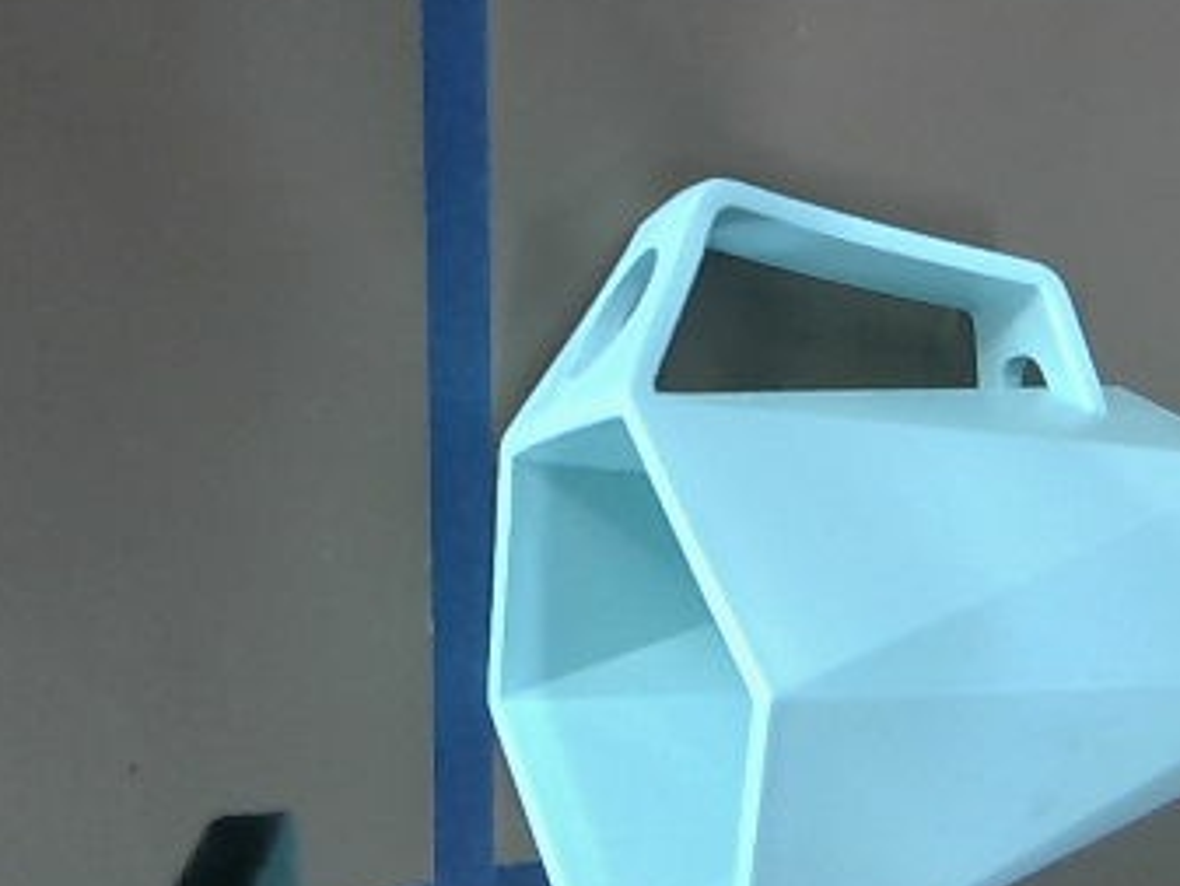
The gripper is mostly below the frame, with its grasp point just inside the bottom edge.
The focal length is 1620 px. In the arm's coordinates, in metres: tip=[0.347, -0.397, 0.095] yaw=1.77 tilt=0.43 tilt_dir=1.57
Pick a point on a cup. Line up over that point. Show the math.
Cup: at (894, 646)
Where the gripper would land: (473, 525)
Gap right in the image ≈ 0.031 m
Gap up in the image ≈ 0.003 m
Image right, in the arm's axes = (cos(yaw), sin(yaw)) = (cos(1.77), sin(1.77)) = (-0.198, 0.980)
Image up, in the arm's axes = (-sin(yaw), cos(yaw)) = (-0.980, -0.198)
Move = gap right × image right + gap up × image up = 0.031 × (-0.198, 0.980) + 0.003 × (-0.980, -0.198) = (-0.009, 0.030) m
Goal = tip + move = (0.347, -0.397) + (-0.009, 0.030) = (0.338, -0.367) m
Distance to move = √((-0.009)² + 0.030²) = 0.031 m
Lined up already (within 0.02 m)? 0.031 ≥ 0.02, so no
